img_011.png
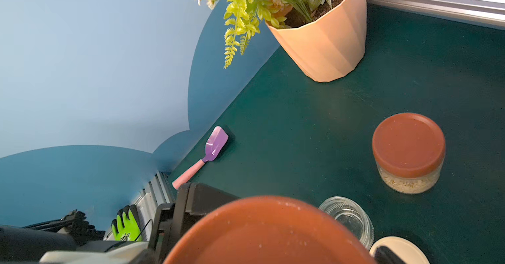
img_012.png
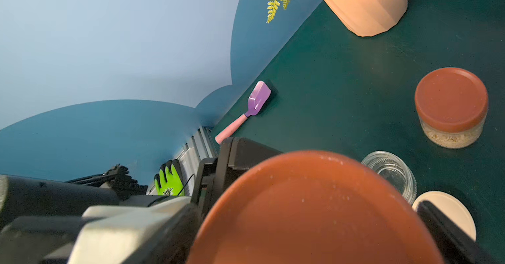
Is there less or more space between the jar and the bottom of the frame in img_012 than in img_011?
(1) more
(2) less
(1)
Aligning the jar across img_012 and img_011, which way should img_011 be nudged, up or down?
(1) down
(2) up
(2)
